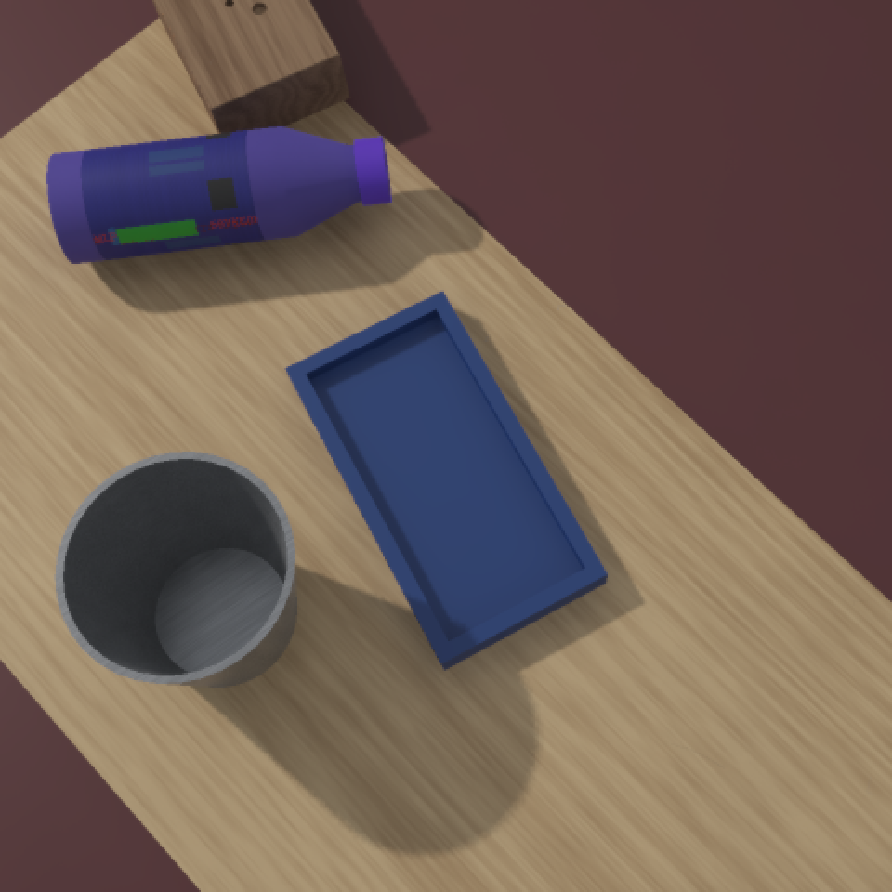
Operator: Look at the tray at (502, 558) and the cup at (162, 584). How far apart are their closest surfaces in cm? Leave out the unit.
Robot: 3.7
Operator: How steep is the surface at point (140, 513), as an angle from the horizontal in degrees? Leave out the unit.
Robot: 80
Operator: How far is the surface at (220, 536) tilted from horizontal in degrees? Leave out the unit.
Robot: 80
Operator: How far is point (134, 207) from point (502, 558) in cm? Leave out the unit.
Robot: 22.3
